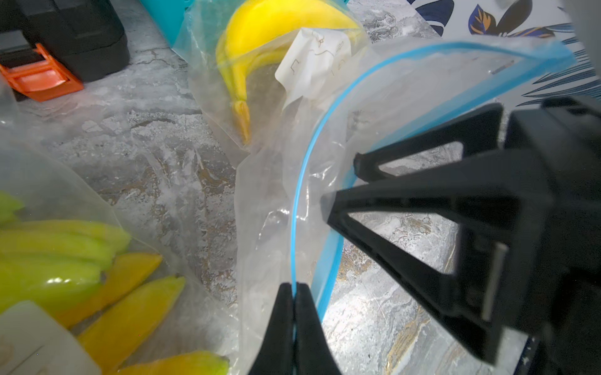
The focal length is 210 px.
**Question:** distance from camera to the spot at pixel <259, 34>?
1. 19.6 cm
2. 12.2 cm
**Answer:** 1.

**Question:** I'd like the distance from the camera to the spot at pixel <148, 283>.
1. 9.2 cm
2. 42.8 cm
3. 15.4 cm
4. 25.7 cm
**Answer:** 3.

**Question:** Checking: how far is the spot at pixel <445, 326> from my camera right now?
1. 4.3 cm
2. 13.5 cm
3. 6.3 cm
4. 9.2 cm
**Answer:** 4.

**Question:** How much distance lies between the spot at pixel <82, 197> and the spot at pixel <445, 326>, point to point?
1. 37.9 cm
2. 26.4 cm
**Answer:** 2.

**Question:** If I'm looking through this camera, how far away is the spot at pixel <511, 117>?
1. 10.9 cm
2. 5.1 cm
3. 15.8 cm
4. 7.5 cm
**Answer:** 4.

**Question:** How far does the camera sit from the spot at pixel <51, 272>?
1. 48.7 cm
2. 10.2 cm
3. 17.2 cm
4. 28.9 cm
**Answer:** 2.

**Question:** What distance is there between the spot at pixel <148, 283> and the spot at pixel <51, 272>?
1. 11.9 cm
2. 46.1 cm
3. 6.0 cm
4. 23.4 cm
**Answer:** 3.

